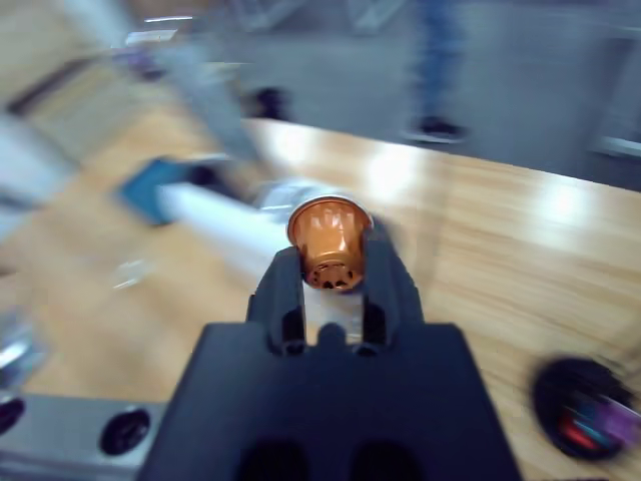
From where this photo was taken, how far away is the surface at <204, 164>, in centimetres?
roughly 34.1 centimetres
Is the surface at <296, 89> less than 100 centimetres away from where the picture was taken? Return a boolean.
false
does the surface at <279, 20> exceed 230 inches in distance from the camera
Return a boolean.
false
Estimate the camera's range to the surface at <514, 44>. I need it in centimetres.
roughly 181.4 centimetres
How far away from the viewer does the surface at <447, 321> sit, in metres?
roughly 0.412 metres
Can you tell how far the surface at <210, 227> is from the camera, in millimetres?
roughly 330 millimetres
